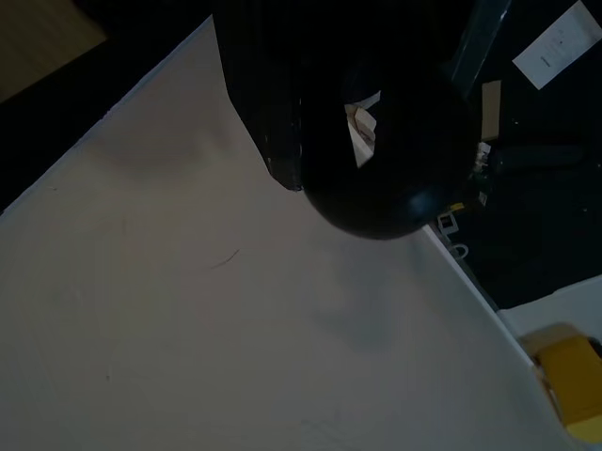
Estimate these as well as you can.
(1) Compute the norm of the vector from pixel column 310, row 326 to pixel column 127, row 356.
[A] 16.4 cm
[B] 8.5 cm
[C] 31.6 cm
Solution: [A] 16.4 cm
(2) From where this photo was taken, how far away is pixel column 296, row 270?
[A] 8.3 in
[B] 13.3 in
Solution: [B] 13.3 in
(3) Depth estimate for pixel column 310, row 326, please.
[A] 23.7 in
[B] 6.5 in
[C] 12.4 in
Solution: [C] 12.4 in
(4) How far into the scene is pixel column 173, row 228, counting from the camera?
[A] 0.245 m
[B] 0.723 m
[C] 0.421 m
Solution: [A] 0.245 m
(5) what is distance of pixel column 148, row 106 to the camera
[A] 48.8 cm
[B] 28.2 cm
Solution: [B] 28.2 cm
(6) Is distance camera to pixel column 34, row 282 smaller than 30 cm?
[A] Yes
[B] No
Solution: [A] Yes
